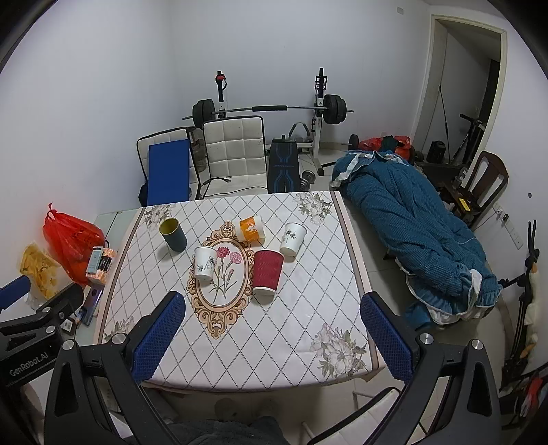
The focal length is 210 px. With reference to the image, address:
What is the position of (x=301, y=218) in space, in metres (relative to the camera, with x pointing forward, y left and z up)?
(0.773, -0.108, 0.051)

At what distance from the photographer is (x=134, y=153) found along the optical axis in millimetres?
1176

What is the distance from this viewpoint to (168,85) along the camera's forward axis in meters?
1.485

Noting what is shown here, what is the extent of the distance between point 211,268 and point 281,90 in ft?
6.957

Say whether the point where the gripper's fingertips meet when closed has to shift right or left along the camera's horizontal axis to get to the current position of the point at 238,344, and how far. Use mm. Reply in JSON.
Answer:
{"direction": "left", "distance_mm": 88}

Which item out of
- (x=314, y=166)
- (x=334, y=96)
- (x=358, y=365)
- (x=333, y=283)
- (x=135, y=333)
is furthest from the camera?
(x=314, y=166)

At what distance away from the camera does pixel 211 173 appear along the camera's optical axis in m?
1.432

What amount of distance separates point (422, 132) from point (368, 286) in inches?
116.35

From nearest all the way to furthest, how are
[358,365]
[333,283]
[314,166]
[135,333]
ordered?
[135,333] < [358,365] < [333,283] < [314,166]

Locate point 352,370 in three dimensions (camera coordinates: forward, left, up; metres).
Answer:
(0.433, -0.209, -0.354)

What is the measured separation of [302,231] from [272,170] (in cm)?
140.2

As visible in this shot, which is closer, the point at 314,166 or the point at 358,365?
the point at 358,365

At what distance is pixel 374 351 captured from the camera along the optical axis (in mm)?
459

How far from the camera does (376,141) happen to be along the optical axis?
2136mm

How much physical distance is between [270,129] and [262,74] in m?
0.694

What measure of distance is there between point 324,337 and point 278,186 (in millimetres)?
1486

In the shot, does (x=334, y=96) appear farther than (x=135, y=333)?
Yes

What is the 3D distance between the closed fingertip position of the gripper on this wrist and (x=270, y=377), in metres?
0.445

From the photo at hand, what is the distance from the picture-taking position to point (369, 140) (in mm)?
2210

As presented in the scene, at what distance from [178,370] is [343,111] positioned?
2253mm

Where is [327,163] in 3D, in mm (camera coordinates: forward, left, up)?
(2295, -638, 800)

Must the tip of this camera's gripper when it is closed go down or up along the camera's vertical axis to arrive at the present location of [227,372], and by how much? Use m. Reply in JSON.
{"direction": "down", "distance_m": 0.318}

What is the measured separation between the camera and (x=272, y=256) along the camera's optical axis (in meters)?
0.580

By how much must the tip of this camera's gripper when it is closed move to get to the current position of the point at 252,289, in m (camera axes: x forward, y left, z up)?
(0.471, 0.058, -0.127)

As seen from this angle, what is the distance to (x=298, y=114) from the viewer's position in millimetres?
2136

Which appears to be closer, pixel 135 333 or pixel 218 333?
pixel 135 333

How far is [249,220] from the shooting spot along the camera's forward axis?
671mm
